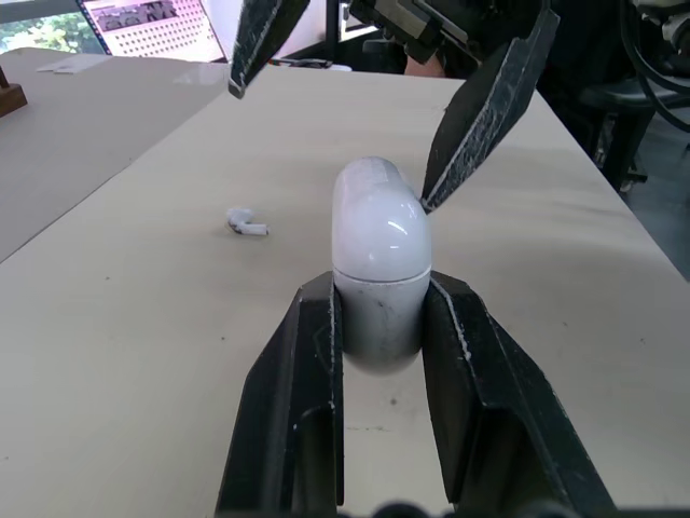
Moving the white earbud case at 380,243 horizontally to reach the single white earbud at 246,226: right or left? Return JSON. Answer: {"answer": "left"}
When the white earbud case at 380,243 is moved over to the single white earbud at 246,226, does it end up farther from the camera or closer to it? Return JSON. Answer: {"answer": "farther"}
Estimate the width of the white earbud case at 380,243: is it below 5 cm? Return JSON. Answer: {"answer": true}
